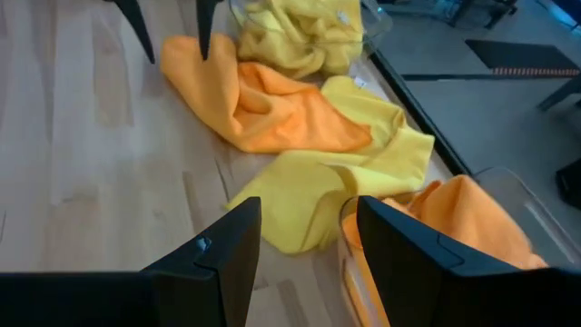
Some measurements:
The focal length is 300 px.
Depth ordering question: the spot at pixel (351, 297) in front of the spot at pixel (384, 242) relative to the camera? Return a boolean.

false

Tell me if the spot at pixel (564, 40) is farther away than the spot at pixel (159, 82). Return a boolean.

true

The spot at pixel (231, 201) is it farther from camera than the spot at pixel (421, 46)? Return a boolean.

false

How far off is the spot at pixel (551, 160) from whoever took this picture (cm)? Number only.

205.2

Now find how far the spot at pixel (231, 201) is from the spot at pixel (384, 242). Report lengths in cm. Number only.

28.2

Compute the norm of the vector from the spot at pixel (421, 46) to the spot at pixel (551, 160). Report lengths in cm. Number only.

128.8

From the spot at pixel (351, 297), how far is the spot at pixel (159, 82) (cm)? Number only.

37.4

